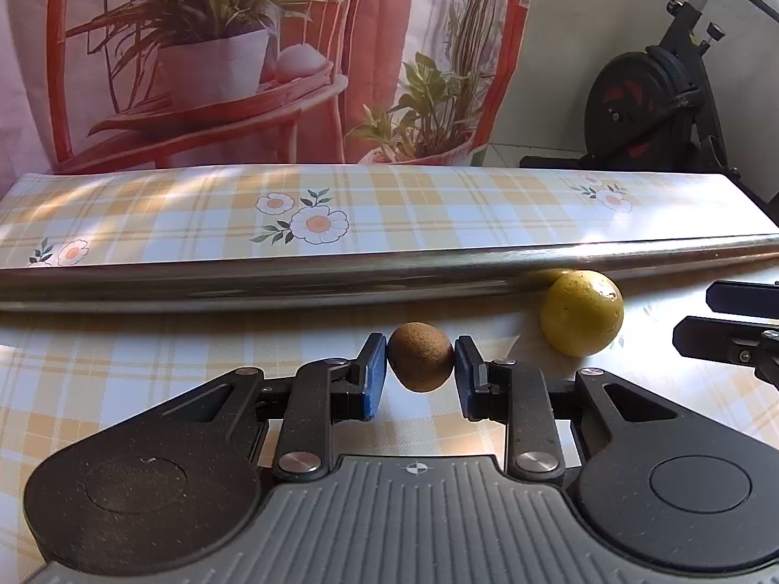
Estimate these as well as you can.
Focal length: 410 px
Wider than 10 millimeters? I mean the small brown fruit near (x=420, y=359). Answer yes or no.
Answer: yes
Which is at a greater distance from the camera, the yellow fruit near (x=582, y=307) or the small brown fruit near (x=420, y=359)?
Answer: yellow fruit
